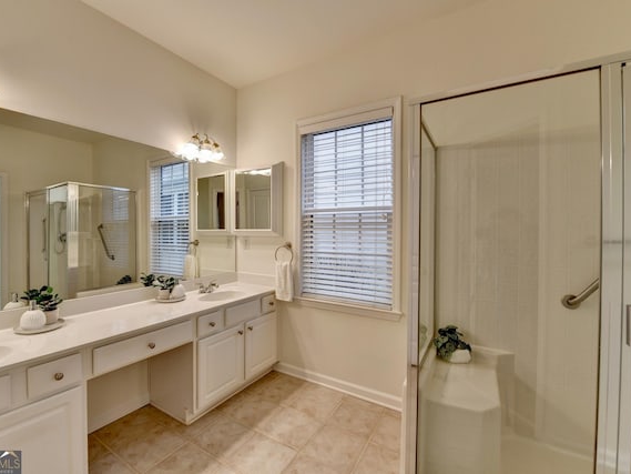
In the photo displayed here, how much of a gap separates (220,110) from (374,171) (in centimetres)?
164

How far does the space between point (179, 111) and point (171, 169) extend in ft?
1.61

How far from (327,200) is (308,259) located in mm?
551

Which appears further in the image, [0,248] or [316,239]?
[316,239]

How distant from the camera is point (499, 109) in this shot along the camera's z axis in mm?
1583

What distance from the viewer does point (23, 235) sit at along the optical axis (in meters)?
1.49

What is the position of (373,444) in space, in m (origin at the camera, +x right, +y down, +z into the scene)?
(0.36, 1.30, 1.77)

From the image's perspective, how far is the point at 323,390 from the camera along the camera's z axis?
2.36m

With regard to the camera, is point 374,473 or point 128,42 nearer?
point 374,473

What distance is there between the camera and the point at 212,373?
1.95 m

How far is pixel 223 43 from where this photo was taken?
2160 mm

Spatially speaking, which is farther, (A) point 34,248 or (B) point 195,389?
(B) point 195,389

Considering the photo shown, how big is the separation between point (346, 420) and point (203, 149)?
7.95ft

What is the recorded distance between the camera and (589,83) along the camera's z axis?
125 centimetres

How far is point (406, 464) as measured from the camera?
54.7 inches

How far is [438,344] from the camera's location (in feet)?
5.82

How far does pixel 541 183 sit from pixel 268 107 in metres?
2.23

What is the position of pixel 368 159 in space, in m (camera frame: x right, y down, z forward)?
(0.41, -0.61, 2.22)

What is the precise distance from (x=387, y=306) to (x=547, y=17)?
2.04 metres

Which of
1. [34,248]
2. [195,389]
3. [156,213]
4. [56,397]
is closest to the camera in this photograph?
[56,397]

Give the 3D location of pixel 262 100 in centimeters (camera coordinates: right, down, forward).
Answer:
(-52, -133, 272)

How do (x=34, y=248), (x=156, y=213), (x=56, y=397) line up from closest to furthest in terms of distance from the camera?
(x=56, y=397), (x=34, y=248), (x=156, y=213)

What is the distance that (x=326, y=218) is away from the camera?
2.40 metres
